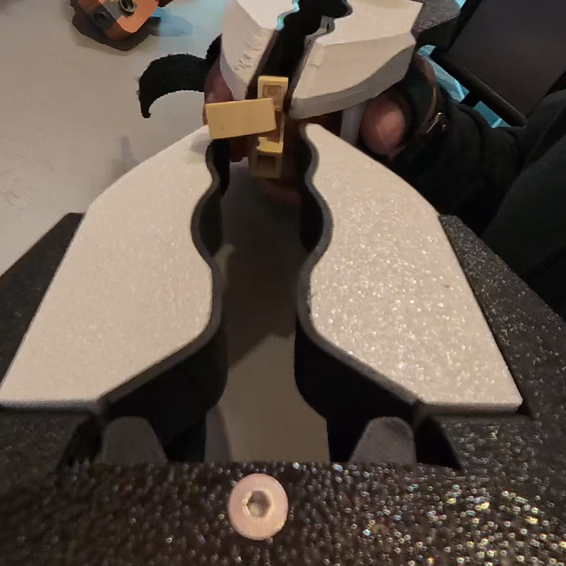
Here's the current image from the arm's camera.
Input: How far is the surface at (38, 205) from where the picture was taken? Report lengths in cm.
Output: 19.8 centimetres
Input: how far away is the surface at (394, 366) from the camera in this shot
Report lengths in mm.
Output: 72 millimetres
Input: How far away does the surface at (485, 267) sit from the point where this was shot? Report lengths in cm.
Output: 8.6 centimetres
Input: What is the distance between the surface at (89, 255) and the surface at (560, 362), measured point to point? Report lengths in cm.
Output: 7.3 centimetres
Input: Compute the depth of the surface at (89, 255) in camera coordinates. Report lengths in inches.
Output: 3.3 inches
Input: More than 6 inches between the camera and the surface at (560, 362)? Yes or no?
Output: No
